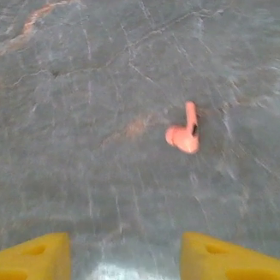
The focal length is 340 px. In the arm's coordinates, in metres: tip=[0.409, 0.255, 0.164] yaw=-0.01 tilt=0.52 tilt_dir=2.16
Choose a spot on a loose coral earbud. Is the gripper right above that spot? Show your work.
Loose coral earbud: pixel (184, 134)
Spot straight below the gripper: (188, 168)
Offset right in the image ≈ -0.001 m
Offset up in the image ≈ 0.024 m
Image right, in the arm's axes = (cos(yaw), sin(yaw)) = (cos(-0.01), sin(-0.01)) = (1.000, -0.010)
Image up, in the arm's axes = (-sin(yaw), cos(yaw)) = (0.010, 1.000)
Move = offset right · image right + offset up · image up = -0.001 · (1.000, -0.010) + 0.024 · (0.010, 1.000) = (-0.001, 0.024) m
New position = tip + move = (0.409, 0.255) + (-0.001, 0.024) = (0.408, 0.279) m
Distance to move = √((-0.001)² + 0.024²) = 0.024 m
Lined up (within 0.02 m)? 0.024 ≥ 0.02, so no
